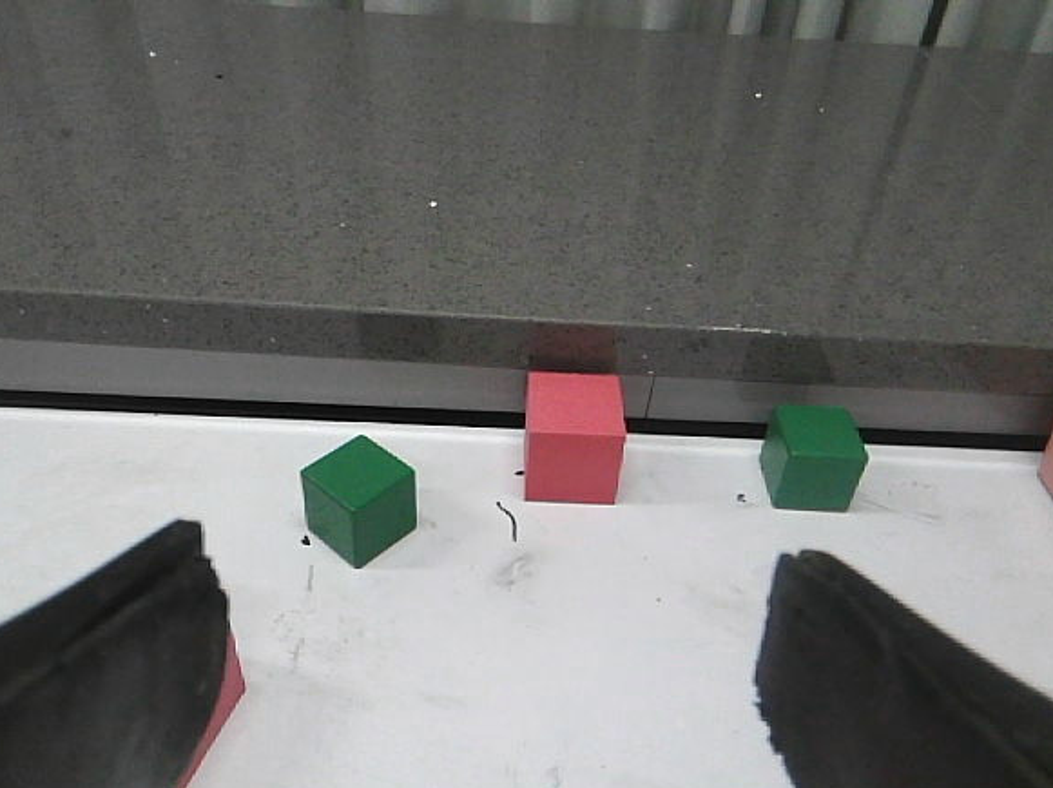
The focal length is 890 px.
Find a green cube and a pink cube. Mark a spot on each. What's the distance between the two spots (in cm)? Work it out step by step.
Green cube: at (359, 488), depth ≈ 50.7 cm
Pink cube: at (573, 448), depth ≈ 54.0 cm
Gap in the image plane ≈ 12.6 cm
Depth gap = 54.0 - 50.7 = 3.3 cm
Distance = √(gap in the image plane² + depth gap²) = √(12.6² + 3.3²) = 13.0 cm
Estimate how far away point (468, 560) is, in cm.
53.1
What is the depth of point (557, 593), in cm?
51.5
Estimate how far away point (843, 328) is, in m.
0.575
